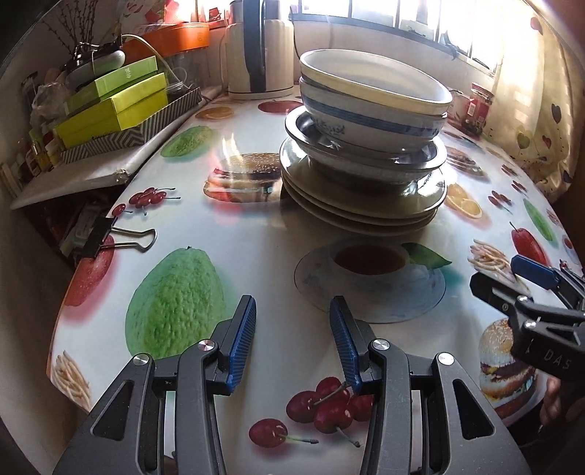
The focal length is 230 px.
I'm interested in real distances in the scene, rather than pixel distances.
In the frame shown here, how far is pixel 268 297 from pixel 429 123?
5.68 inches

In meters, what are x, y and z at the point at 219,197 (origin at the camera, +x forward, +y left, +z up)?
(0.190, 0.064, 0.042)

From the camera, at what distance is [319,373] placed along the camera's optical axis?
10.5 centimetres

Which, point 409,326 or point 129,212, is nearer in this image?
point 409,326

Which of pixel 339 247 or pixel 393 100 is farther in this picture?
pixel 339 247

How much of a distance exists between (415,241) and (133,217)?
0.832 ft

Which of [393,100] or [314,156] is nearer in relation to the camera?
[393,100]

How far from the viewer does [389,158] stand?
0.12m

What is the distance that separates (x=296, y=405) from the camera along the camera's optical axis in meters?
0.09

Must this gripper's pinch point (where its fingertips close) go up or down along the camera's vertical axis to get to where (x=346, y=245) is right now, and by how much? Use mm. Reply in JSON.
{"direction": "up", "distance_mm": 34}

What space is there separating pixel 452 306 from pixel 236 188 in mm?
202

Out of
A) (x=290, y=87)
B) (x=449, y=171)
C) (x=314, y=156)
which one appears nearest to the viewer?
(x=314, y=156)

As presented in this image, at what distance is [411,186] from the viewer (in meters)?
0.15

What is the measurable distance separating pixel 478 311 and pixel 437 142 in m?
0.14

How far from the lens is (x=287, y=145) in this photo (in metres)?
0.18

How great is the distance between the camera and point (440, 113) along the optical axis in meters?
0.10

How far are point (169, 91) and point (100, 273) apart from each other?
0.42 m

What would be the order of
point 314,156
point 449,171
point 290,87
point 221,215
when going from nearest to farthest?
1. point 314,156
2. point 221,215
3. point 449,171
4. point 290,87

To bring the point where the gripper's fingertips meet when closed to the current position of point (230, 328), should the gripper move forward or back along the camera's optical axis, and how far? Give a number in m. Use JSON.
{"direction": "back", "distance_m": 0.040}

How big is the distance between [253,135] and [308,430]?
0.988 ft

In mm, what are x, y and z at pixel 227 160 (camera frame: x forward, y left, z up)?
(227, 69, 92)

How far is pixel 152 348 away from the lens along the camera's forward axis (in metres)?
0.11

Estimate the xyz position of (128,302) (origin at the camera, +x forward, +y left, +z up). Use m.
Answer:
(0.126, 0.116, -0.041)

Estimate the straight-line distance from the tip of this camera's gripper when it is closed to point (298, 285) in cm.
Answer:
1.3

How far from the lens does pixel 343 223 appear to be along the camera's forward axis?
14.9 cm

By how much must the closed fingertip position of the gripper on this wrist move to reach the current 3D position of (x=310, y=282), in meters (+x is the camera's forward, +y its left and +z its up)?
(0.008, -0.013, 0.011)

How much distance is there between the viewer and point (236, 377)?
0.07 meters
